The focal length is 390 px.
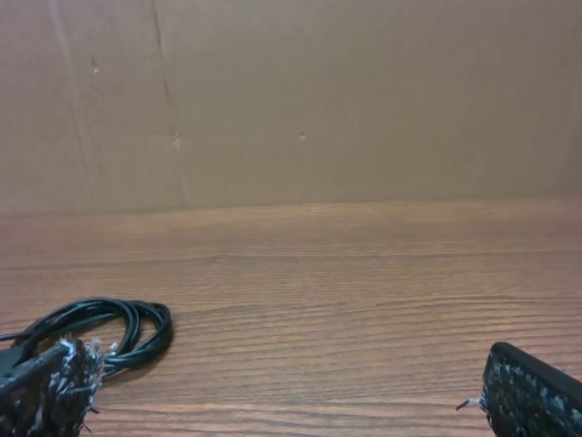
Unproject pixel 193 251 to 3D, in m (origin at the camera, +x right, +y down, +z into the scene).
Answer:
(-0.127, 0.043, 0.516)

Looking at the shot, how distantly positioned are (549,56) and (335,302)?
46.8 cm

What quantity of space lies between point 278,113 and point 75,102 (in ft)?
0.99

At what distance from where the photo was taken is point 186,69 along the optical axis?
0.56 m

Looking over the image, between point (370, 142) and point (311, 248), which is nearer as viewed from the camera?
point (311, 248)

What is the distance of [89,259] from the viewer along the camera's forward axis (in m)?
0.51

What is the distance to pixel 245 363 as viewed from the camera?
339 mm

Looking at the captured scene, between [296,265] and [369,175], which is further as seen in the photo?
[369,175]

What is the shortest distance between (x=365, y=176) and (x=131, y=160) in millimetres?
369

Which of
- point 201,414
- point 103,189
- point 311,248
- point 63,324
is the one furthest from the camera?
point 103,189

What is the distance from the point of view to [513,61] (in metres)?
0.55

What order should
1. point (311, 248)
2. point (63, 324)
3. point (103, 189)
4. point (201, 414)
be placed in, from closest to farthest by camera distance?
point (201, 414) → point (63, 324) → point (311, 248) → point (103, 189)

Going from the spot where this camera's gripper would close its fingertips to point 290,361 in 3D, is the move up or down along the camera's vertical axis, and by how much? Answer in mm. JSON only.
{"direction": "down", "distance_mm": 88}

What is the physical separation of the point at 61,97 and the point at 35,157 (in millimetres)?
109

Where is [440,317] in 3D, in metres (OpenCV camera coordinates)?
(0.145, 0.096, 0.379)

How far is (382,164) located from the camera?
2.015 feet

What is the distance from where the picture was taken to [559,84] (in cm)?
55.9

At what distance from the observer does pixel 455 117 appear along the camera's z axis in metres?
0.58

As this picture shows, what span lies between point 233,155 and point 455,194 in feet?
1.18

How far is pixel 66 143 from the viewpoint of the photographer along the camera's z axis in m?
0.61

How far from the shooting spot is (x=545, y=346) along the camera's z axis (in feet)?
1.10

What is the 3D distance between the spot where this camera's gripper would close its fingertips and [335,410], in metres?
0.23

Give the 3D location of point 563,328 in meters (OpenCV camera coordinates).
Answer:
(0.250, 0.101, 0.355)

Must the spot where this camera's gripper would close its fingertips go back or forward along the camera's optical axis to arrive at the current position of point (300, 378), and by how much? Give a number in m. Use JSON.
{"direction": "forward", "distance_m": 0.227}

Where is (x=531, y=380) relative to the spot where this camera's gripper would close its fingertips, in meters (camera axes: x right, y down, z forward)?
(0.046, -0.003, -0.019)

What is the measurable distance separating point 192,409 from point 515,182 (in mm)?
579

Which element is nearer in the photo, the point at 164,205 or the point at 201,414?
the point at 201,414
